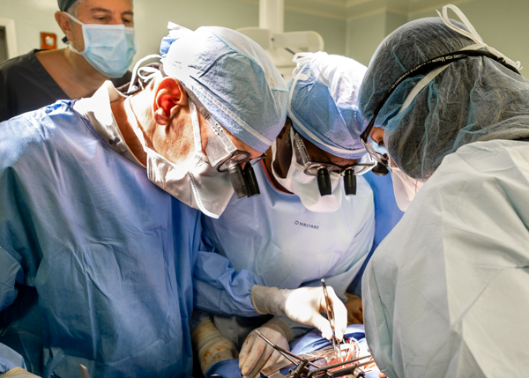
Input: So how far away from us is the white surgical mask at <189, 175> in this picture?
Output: ~36.0 inches.
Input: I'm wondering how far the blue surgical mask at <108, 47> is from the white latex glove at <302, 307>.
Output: ~28.5 inches.
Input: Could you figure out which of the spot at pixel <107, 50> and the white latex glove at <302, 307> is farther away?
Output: The spot at pixel <107, 50>.
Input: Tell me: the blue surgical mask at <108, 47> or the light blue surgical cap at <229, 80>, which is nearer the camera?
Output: The light blue surgical cap.
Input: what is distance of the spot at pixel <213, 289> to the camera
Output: ~42.2 inches.
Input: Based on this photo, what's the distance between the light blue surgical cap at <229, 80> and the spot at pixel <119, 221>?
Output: ~11.3 inches.
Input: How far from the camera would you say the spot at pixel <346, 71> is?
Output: ~40.1 inches.
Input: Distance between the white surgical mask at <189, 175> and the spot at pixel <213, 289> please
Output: ~10.6 inches.
